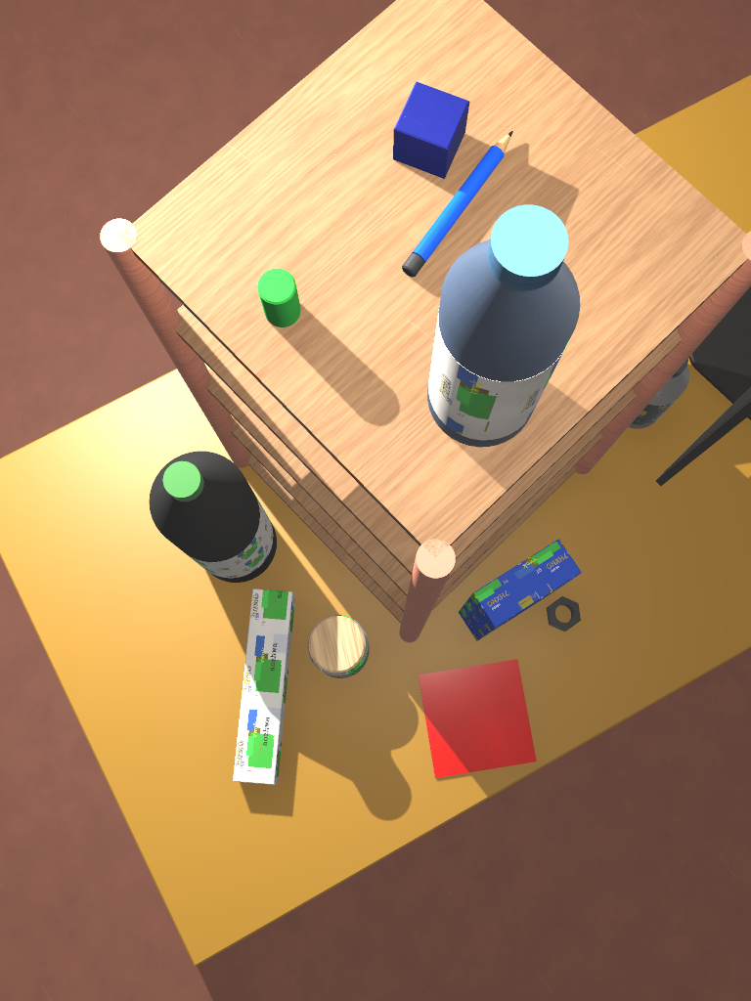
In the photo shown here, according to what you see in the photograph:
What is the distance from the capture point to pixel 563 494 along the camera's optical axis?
111.0cm

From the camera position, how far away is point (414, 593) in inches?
26.01

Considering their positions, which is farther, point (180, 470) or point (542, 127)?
point (180, 470)

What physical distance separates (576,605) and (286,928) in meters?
0.914

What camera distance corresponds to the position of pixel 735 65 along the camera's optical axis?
6.501ft

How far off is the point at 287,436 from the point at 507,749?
503 millimetres

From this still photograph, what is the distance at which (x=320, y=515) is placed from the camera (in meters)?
0.962

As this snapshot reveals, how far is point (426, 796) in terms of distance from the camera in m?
1.044

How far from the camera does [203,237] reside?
1.949 feet

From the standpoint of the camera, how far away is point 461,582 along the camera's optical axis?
3.555ft

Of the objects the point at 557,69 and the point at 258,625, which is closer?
the point at 557,69

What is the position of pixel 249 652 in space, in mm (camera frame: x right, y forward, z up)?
(-131, 1036, -158)

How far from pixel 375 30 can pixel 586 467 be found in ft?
1.894

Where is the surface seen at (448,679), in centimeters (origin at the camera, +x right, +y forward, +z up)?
(7.8, 106.4, -19.2)

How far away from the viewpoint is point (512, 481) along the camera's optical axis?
56.2 centimetres

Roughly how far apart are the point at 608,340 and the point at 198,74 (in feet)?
5.475
